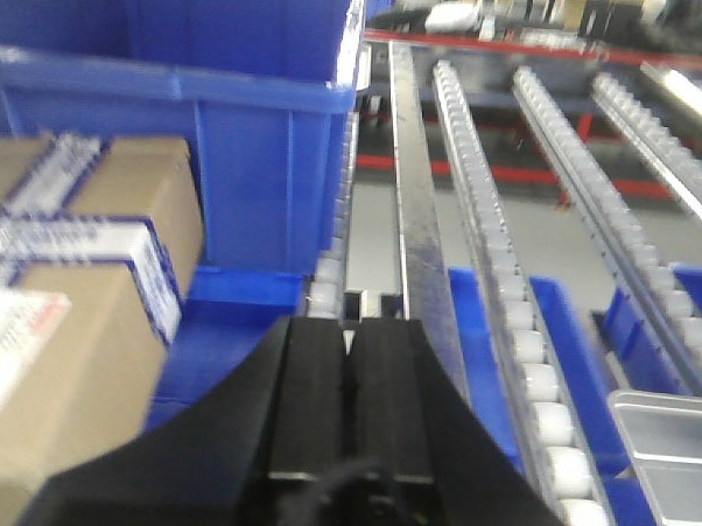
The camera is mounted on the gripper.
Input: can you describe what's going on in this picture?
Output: a dark gripper is pointing into a rack fitted with metal rails and rows of pale rollers. there are blue plastic containers around the rack and brown cardboard packaging on the left. some red bars run across the background.
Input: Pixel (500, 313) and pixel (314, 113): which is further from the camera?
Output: Pixel (500, 313).
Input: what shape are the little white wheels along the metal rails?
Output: they're round, like short rollers.
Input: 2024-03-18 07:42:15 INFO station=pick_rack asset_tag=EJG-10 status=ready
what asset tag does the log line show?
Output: the asset tag is EJG-10.
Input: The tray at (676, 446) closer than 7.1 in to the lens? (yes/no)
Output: No.
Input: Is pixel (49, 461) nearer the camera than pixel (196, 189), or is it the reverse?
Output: Pixel (49, 461).
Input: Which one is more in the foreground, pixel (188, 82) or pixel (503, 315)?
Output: Pixel (188, 82).
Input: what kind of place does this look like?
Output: a storage rack with roller tracks
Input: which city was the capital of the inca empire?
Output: cusco was the capital of the inca empire.
